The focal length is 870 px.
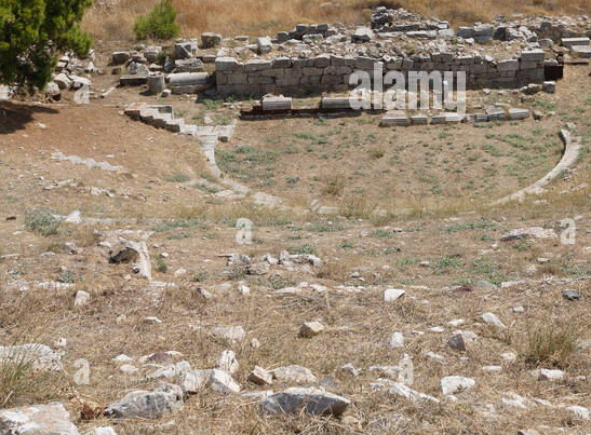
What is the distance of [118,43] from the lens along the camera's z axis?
26125 millimetres

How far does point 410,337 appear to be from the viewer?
699 cm

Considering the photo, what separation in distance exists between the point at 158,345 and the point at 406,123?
47.4 feet

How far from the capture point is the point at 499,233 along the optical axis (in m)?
10.7

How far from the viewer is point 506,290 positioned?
322 inches

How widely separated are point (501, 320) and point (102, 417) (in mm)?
3539

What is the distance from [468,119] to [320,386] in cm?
1572

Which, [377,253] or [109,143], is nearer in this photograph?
[377,253]

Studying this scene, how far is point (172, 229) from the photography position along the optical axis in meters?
11.6

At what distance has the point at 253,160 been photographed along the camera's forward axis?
61.7 feet

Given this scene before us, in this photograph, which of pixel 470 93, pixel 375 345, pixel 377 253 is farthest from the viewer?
pixel 470 93

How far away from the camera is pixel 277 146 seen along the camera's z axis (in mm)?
19632

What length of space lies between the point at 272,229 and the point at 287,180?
565 cm

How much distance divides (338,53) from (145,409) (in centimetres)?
1931

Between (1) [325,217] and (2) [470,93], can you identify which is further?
(2) [470,93]

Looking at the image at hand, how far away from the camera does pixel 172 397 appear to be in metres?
5.55

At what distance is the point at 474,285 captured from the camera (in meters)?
8.45

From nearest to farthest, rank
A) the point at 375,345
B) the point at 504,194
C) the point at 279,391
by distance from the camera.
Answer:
the point at 279,391 → the point at 375,345 → the point at 504,194

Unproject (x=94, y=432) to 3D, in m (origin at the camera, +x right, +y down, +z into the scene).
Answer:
(-1.09, 1.17, 5.12)

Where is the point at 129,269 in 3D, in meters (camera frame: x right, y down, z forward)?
(-1.62, 0.50, 8.98)

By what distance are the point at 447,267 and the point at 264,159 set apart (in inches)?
388

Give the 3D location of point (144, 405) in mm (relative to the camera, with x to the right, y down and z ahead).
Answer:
(-882, 1109, 5470)

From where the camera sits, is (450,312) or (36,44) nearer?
(450,312)
